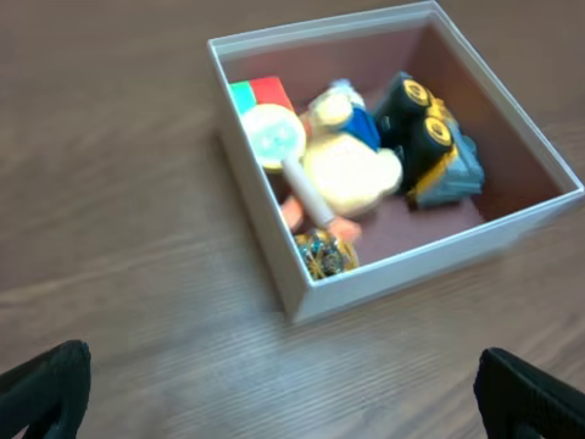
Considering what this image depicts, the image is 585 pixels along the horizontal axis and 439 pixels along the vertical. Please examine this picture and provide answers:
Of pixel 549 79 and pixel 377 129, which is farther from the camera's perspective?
pixel 549 79

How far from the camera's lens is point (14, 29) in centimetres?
38.8

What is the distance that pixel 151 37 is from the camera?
40.2 centimetres

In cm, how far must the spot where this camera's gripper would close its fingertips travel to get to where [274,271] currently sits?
18.5

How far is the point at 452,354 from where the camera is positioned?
0.930ft

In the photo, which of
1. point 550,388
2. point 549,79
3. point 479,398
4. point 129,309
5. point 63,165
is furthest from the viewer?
point 549,79

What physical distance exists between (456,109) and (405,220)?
0.326 ft

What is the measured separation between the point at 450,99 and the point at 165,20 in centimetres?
30.2

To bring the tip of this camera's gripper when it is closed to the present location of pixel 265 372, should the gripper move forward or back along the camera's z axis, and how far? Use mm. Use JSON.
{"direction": "forward", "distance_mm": 170}

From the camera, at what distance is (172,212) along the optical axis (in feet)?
1.025

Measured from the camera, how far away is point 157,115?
1.170 feet

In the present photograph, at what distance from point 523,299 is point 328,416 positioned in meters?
0.178

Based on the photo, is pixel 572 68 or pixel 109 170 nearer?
pixel 109 170

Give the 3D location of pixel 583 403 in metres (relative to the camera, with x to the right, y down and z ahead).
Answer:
(0.049, 0.031, 0.067)

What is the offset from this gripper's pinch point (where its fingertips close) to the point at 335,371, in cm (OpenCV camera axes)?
(3.2, 7.0, 17.5)

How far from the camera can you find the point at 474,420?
0.264 m

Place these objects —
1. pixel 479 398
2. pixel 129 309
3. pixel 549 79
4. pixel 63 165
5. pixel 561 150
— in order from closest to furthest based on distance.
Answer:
1. pixel 479 398
2. pixel 129 309
3. pixel 63 165
4. pixel 561 150
5. pixel 549 79

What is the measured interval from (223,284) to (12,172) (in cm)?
19.8

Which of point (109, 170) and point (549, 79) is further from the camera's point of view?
point (549, 79)

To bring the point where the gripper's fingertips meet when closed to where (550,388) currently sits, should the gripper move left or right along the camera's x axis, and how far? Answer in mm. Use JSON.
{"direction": "right", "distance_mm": 50}

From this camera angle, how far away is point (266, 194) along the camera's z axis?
22.8 centimetres

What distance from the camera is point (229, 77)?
30.7 centimetres

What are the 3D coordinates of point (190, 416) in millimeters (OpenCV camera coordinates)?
(-65, 125, 248)

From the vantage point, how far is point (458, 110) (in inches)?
12.73

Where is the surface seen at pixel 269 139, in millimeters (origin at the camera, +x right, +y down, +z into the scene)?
(-16, -57, 283)

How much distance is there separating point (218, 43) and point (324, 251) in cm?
16.5

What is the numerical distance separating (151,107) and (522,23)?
0.440m
